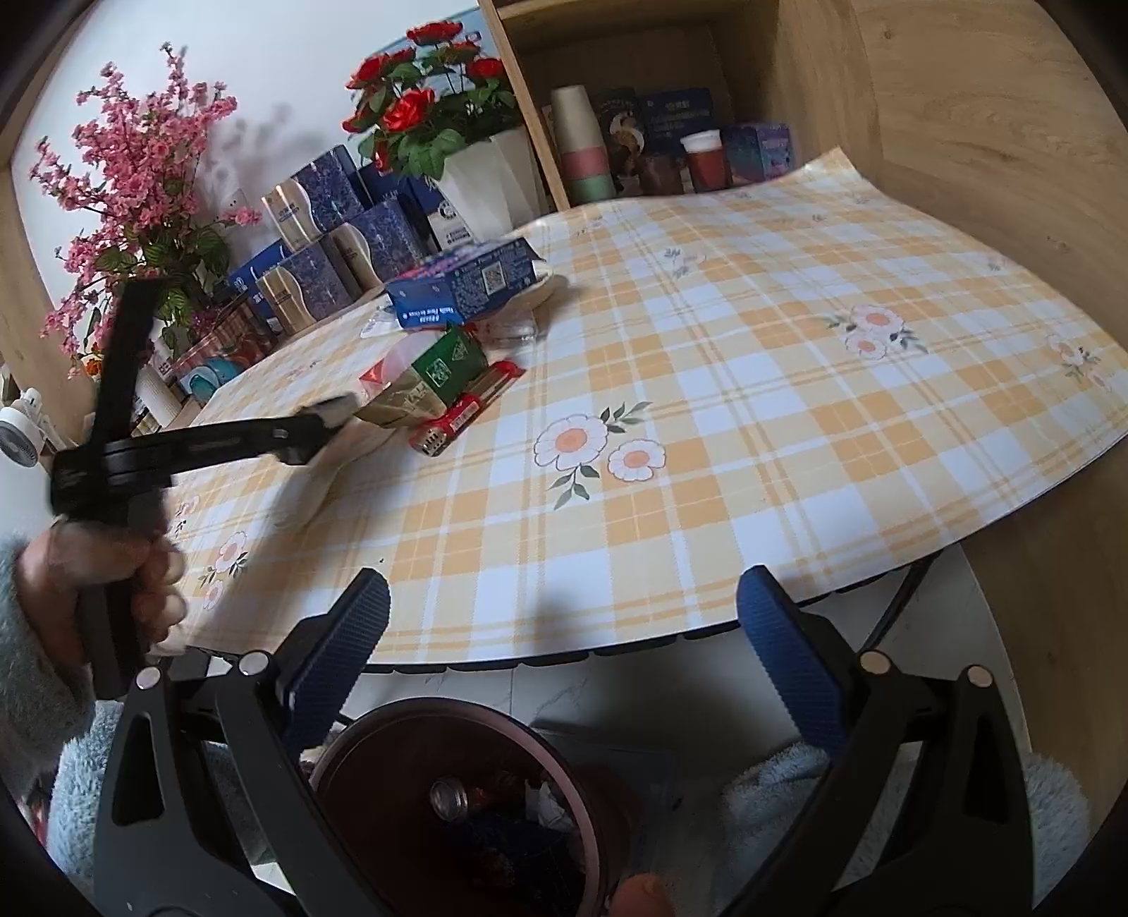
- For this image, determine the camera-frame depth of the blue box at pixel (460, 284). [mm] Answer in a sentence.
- In this image, the depth of the blue box at pixel (460, 284) is roughly 264 mm.
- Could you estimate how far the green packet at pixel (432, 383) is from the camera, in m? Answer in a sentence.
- The distance between the lens and the green packet at pixel (432, 383) is 0.248 m.
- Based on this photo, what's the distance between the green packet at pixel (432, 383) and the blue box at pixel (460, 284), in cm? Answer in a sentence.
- The distance of the green packet at pixel (432, 383) from the blue box at pixel (460, 284) is about 7.1 cm.
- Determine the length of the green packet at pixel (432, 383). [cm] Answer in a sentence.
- The maximum extent of the green packet at pixel (432, 383) is roughly 8.0 cm.
